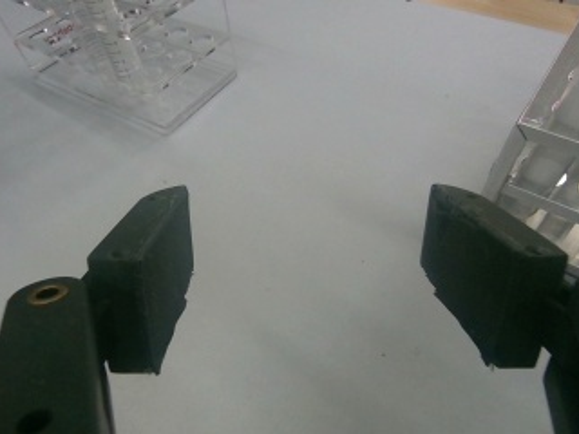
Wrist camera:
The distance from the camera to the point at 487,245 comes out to 7.9 cm.
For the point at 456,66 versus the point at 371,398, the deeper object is the point at 456,66.
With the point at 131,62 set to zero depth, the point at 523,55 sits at 6.3 cm.
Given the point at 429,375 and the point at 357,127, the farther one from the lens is the point at 357,127.
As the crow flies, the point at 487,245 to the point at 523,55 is 29.0 cm.
